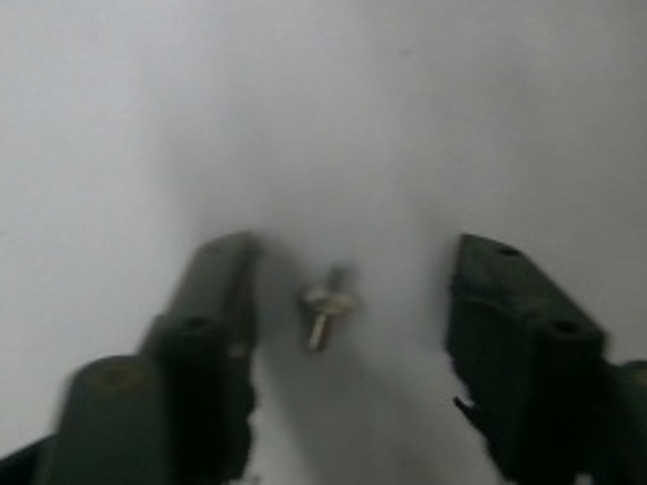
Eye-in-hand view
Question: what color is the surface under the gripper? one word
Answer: White

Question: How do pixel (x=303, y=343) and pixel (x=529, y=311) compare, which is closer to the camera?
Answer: pixel (x=529, y=311)

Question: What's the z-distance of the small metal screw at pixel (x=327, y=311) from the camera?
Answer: about 11.1 cm

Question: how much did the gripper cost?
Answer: I can't tell the gripper's price from a photo.

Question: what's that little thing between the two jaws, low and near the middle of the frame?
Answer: It looks like a small metal screw.

